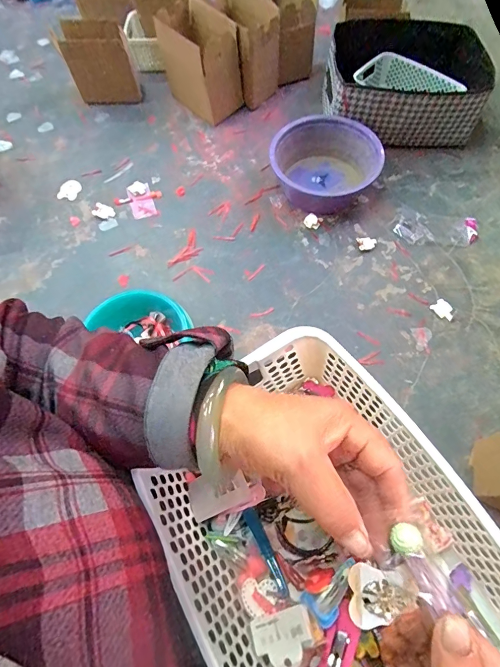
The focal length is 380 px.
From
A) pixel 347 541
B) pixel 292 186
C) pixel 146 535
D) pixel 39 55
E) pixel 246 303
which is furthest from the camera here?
pixel 39 55

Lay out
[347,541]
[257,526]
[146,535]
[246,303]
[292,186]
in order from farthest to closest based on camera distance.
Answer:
[292,186], [246,303], [257,526], [146,535], [347,541]

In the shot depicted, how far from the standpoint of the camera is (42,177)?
1.165m

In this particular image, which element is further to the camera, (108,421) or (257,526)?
(257,526)

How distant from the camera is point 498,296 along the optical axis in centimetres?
89.9

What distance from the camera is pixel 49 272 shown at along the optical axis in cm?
100.2

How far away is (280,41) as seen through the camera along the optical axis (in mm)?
1094

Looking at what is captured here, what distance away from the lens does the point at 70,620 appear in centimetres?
16.6

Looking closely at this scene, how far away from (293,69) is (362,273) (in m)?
0.763

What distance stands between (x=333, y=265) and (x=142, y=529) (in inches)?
32.77

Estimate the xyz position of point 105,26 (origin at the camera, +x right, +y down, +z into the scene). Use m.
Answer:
(-0.405, -0.863, 1.068)

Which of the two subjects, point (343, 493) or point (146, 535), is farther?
point (146, 535)

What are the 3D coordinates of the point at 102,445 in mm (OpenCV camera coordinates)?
(-96, 73, 249)

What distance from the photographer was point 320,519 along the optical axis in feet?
0.622

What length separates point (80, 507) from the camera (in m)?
0.202

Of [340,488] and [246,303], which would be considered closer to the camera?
[340,488]

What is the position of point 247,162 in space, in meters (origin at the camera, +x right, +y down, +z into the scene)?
(-0.005, -0.500, 1.102)

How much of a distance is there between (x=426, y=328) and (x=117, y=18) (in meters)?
1.309

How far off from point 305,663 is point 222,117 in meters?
1.268

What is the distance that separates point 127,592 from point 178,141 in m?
1.189

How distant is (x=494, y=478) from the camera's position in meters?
0.646

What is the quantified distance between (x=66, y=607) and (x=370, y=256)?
93.2 centimetres

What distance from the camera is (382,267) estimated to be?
36.80 inches
